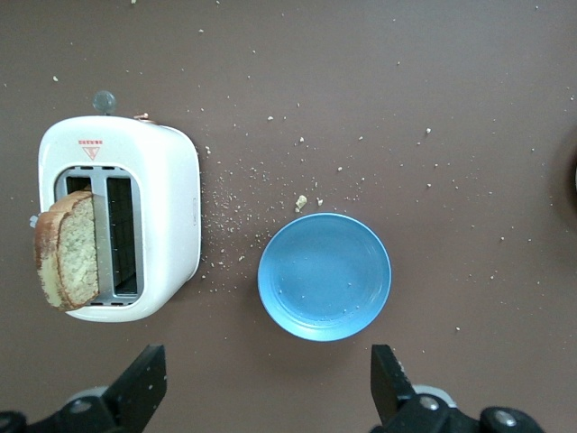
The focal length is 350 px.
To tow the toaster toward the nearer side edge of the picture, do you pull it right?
no

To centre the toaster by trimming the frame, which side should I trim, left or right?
right

